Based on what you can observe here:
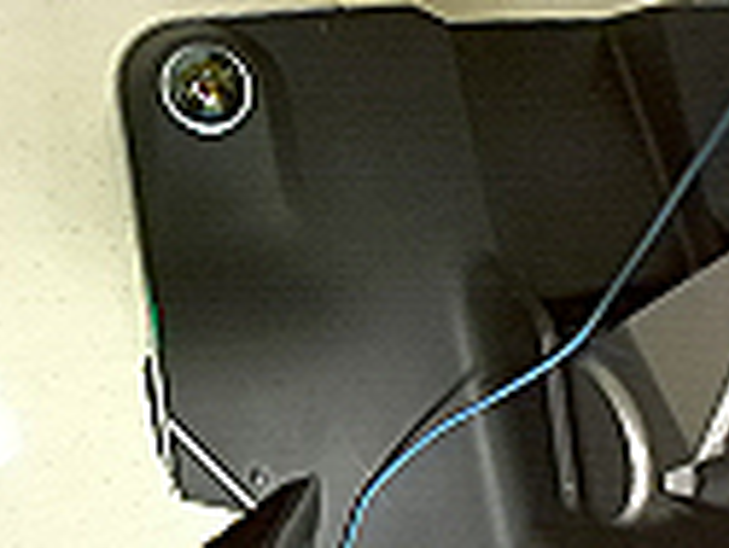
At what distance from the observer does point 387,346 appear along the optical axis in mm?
333

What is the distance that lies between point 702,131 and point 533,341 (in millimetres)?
250

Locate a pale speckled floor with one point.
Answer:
(20, 294)

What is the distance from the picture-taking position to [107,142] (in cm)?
58.4

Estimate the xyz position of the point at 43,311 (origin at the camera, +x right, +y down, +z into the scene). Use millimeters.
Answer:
(-334, 40, 570)

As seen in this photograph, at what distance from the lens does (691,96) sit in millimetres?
415

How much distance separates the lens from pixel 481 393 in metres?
0.334

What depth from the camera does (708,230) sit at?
40.6 cm

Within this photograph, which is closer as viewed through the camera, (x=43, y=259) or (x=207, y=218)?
(x=207, y=218)

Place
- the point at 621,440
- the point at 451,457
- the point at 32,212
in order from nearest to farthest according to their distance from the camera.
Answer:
the point at 621,440 → the point at 451,457 → the point at 32,212

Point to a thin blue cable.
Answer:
(586, 329)

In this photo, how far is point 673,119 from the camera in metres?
0.419

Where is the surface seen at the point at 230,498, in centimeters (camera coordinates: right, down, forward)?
(-8.0, 13.5, 32.1)

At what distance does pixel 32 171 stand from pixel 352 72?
1.316ft

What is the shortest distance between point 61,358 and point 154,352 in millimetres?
327

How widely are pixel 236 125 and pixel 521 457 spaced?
271mm

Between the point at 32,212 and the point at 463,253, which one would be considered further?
the point at 32,212

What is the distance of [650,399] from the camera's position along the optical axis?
274 millimetres

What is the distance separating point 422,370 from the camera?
333mm
